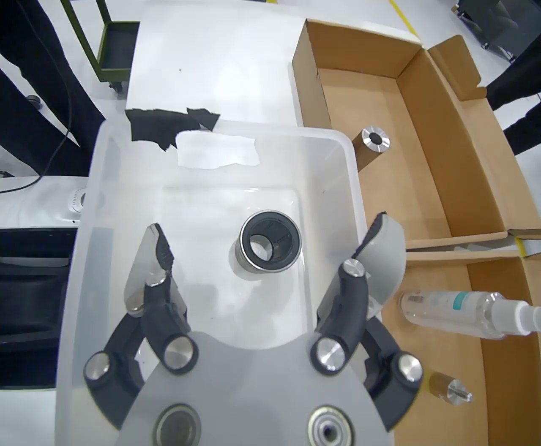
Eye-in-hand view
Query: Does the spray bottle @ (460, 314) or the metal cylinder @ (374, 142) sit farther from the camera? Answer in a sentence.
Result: Out of the spray bottle @ (460, 314) and the metal cylinder @ (374, 142), the one further from the camera is the metal cylinder.
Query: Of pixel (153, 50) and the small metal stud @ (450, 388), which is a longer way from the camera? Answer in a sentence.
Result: Ranking pixel (153, 50) and the small metal stud @ (450, 388) by depth, the farther comes out as pixel (153, 50).
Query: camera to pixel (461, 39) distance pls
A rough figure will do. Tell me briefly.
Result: In camera coordinates, pixel (461, 39) has a depth of 276 mm.
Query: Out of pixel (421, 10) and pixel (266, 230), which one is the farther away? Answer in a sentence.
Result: Comparing how far pixel (421, 10) and pixel (266, 230) are from the camera, the farther is pixel (421, 10).
